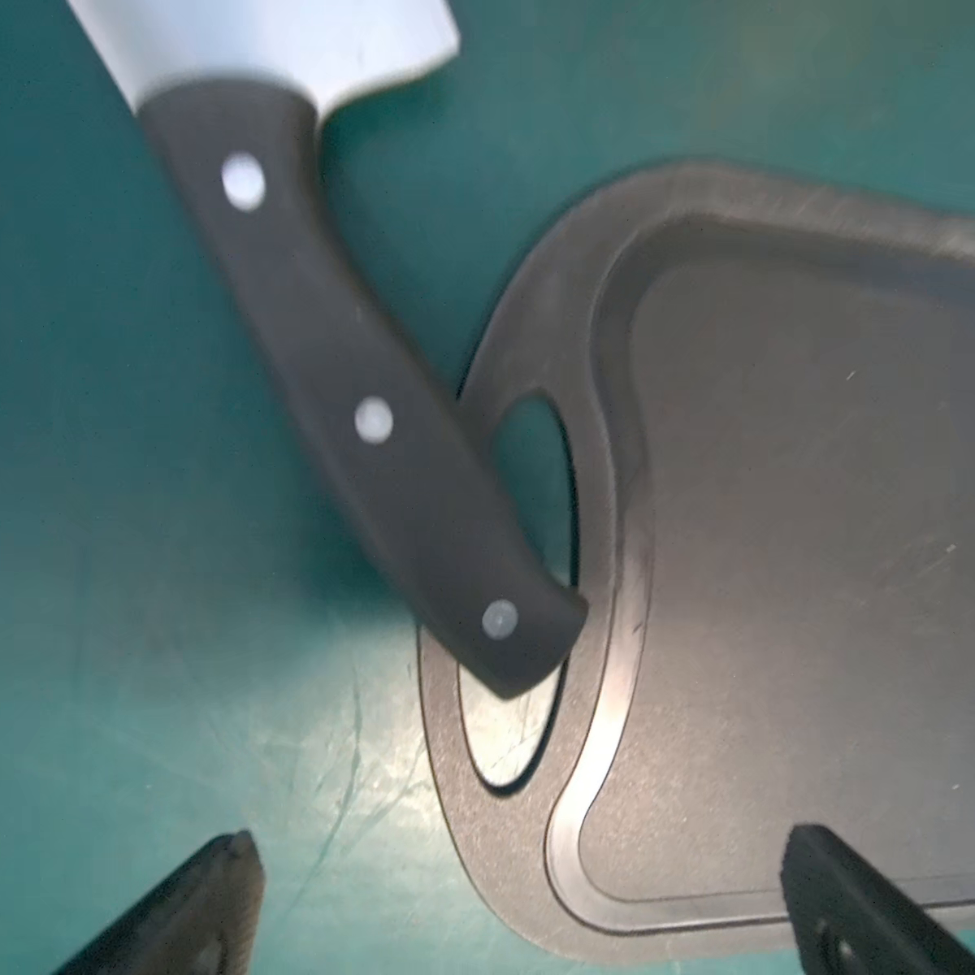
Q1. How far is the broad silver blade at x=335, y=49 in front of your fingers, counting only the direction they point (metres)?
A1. Still 0.072 m.

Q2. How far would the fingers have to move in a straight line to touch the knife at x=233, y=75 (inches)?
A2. 5.5 in in a straight line.

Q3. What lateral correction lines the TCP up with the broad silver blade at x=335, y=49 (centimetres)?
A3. Around 3.7 cm left.

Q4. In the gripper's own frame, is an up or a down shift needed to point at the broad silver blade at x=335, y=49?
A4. It's up.

